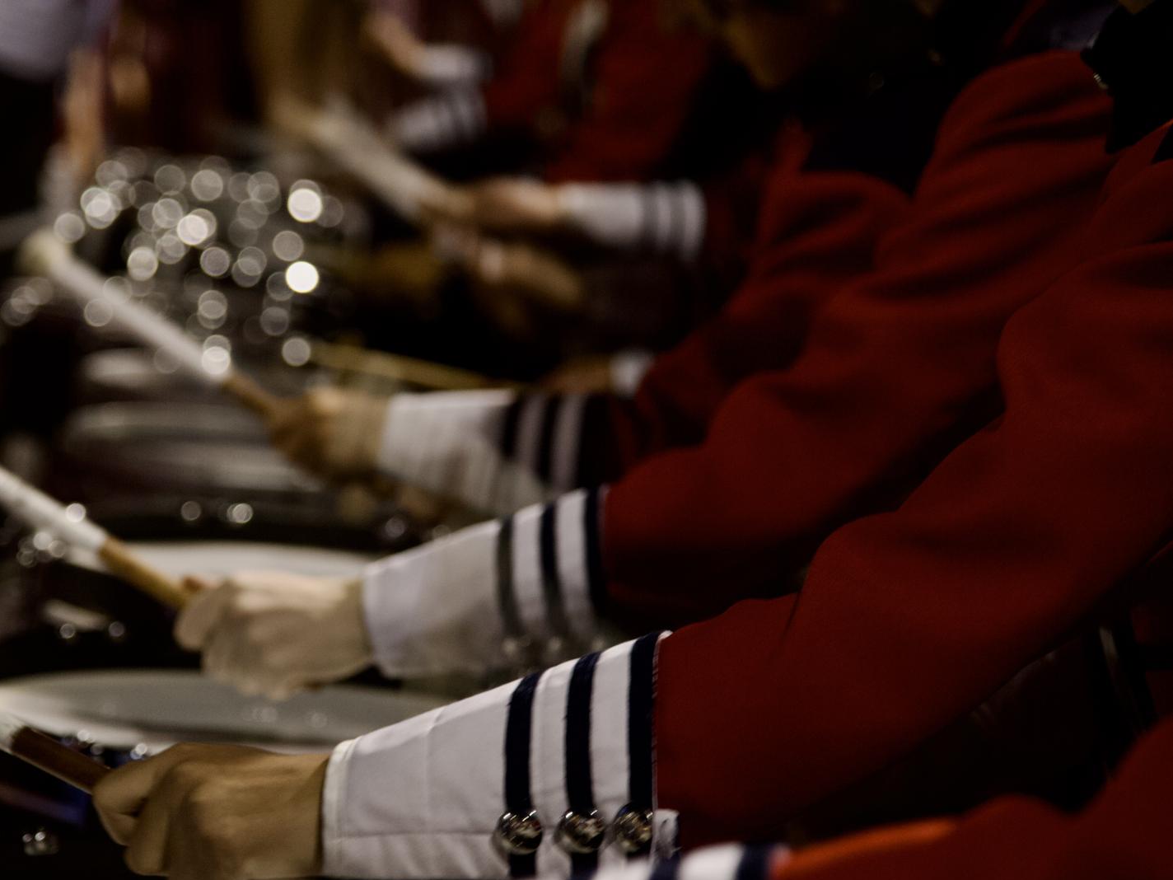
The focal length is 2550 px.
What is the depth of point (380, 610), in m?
1.528
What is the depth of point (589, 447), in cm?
192.0
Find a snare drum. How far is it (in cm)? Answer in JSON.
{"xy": [114, 685], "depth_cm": 164.8}
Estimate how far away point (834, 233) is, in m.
1.611
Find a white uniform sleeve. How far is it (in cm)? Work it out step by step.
Location: (506, 781)
Edge pixels: (321, 834), (651, 735)
Size in the image = √((651 − 321)² + (834 − 735)²) = 345 px
Physical size ≈ 16.8 cm
Depth = focal length × physical size ÷ size in the image = 2550 × 16.8 ÷ 345 = 124.2 cm
